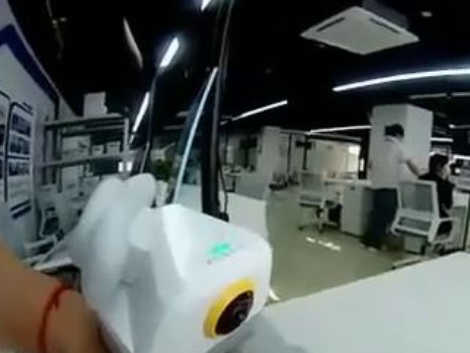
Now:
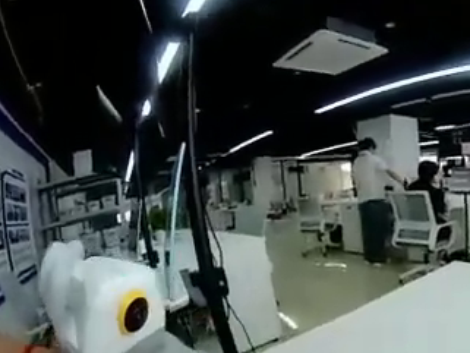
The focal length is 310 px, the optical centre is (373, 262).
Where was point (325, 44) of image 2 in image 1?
[357, 22]
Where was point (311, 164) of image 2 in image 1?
[319, 141]
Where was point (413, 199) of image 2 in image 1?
[421, 189]
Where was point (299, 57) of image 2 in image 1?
[328, 31]
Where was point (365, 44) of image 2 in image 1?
[396, 29]
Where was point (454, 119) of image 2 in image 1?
[469, 120]
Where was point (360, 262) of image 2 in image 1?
[355, 244]
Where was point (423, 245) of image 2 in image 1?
[423, 236]
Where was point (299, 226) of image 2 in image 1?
[298, 199]
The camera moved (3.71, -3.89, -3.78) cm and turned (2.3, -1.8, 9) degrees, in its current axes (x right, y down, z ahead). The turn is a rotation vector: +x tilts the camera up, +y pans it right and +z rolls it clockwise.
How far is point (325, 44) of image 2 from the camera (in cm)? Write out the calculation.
Match in image 1: (357, 22)
Lens distortion: too large to triangulate
Depth by eye ≈ 248.8 cm
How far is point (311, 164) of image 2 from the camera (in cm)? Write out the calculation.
Match in image 1: (319, 141)
Lens distortion: too large to triangulate
Depth by eye ≈ 508.0 cm
